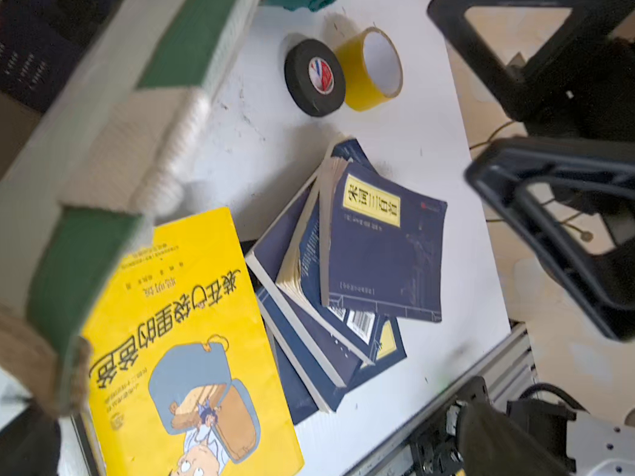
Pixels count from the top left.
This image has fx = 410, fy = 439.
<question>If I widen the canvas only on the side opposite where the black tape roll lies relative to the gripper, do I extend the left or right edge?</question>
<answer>Left</answer>
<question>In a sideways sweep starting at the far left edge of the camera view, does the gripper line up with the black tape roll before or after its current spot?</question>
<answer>After</answer>
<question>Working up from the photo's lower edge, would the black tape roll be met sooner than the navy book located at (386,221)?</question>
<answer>No</answer>
